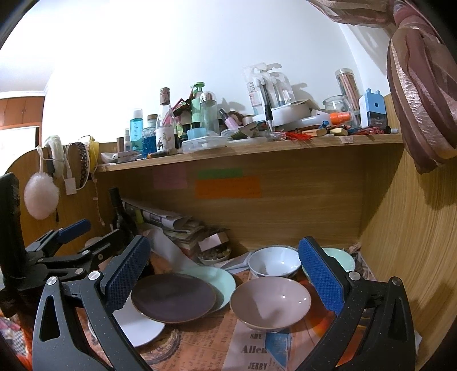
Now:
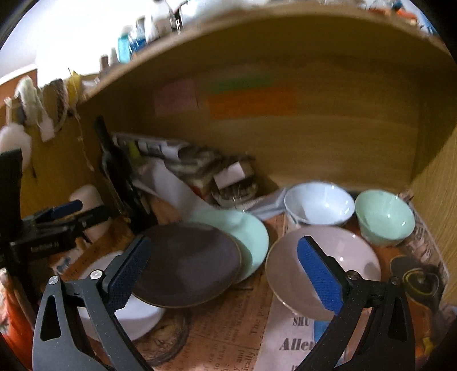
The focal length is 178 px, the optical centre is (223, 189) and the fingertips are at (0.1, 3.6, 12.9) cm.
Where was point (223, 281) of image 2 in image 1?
[203, 309]
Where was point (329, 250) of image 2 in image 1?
[276, 291]
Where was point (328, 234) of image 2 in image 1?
[277, 281]
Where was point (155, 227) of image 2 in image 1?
[153, 275]
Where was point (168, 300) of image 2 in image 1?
[163, 317]
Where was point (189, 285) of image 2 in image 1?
[179, 310]
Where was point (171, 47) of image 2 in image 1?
[174, 153]
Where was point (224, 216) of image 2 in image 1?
[204, 271]
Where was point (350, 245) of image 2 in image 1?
[292, 289]
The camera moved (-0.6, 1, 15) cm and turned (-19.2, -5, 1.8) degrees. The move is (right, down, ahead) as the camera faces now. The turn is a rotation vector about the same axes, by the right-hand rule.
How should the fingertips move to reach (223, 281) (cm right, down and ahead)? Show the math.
Same point in image 1: (203, 309)
Lens distortion: too large to triangulate
Estimated depth ≈ 21.8 cm
Right of the camera ≈ 0.0 cm
Down from the camera ≈ 12.4 cm
Offset = (right, down, depth) - fingertips = (0.0, 12.4, 21.8) - (0.1, 3.6, 12.9) = (-0.1, 8.8, 8.9) cm
Would closing now pinch that exact spot? no
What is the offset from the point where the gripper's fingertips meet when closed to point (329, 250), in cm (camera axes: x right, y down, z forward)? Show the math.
Same point in image 1: (276, 291)
Lens distortion: too large to triangulate
Estimated depth ≈ 22.5 cm
Right of the camera ≈ 16.2 cm
Down from the camera ≈ 9.2 cm
Offset = (right, down, depth) - fingertips = (16.2, 9.2, 22.5) - (0.1, 3.6, 12.9) = (16.1, 5.6, 9.6) cm
Would closing now pinch that exact spot? no
